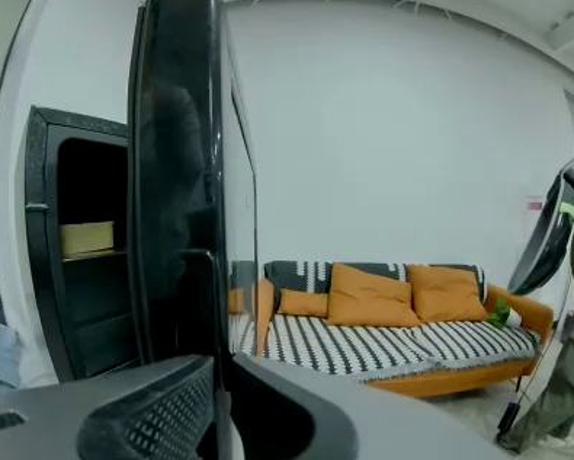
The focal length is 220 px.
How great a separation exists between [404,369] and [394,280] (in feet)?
2.029

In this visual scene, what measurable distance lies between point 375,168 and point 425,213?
0.458 meters

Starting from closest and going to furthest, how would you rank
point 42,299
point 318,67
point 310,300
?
point 42,299
point 310,300
point 318,67

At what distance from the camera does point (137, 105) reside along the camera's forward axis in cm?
8.3

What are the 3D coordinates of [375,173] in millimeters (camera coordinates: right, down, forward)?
(594, -370, 1470)

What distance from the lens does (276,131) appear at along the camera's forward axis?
1.453 meters

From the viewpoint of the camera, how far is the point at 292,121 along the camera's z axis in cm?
145.1

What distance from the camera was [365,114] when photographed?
1.449m

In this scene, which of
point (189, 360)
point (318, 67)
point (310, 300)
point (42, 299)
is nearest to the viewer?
point (189, 360)

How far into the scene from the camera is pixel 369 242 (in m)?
1.488

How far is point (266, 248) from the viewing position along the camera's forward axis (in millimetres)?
1487

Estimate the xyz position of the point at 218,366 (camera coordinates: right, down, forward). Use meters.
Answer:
(-0.030, 0.064, 0.089)

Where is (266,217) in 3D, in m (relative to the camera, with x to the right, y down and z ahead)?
(-0.134, -0.084, 1.479)

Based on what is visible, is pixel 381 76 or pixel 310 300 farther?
pixel 381 76

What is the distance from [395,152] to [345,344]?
1.243 m

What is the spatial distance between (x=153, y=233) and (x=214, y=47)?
0.096m

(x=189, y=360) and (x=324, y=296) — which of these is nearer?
(x=189, y=360)

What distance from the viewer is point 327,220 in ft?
4.863

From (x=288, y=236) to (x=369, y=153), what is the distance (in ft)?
2.546

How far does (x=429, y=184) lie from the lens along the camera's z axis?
1470 mm

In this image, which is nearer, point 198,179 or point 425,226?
point 198,179

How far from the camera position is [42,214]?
13.6 centimetres

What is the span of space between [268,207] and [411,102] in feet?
4.198
